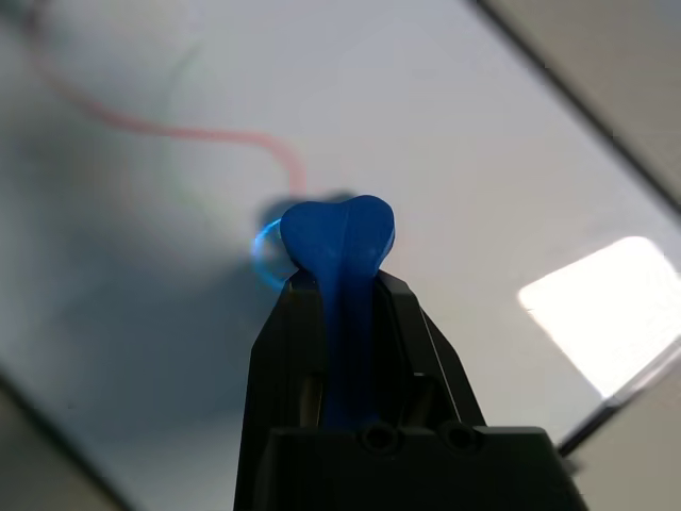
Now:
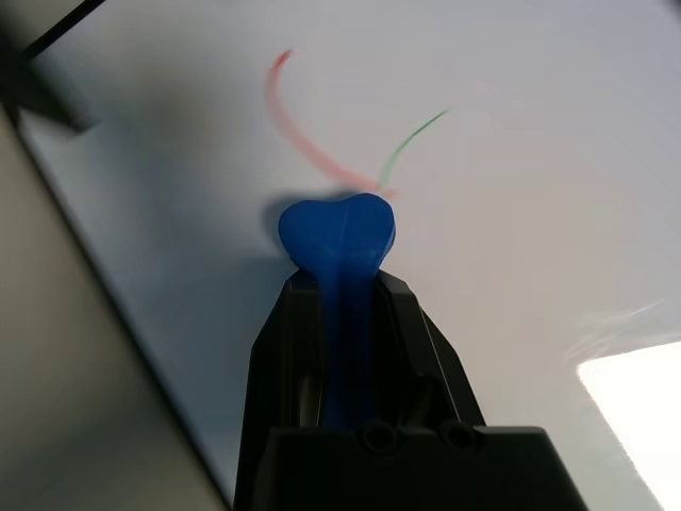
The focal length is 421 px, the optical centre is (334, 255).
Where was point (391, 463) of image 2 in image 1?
on the gripper
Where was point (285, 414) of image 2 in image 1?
on the gripper
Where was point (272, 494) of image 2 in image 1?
on the gripper
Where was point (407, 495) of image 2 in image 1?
on the gripper
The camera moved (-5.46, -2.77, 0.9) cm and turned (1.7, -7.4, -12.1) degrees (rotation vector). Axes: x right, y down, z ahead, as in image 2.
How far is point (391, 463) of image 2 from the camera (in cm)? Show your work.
Same point in image 1: it moves with the camera, so can't triangulate
Depth by eye ~ 6.2 cm
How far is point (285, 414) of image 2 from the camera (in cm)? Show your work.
Same point in image 1: it moves with the camera, so can't triangulate
Depth by eye ~ 7.7 cm
